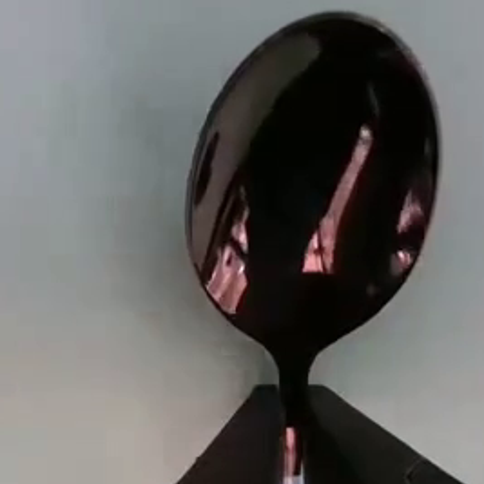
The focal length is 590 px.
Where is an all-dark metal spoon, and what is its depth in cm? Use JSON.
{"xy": [316, 158], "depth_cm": 9.3}
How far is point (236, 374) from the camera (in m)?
0.116
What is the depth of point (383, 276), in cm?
9.9
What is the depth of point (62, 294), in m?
0.111
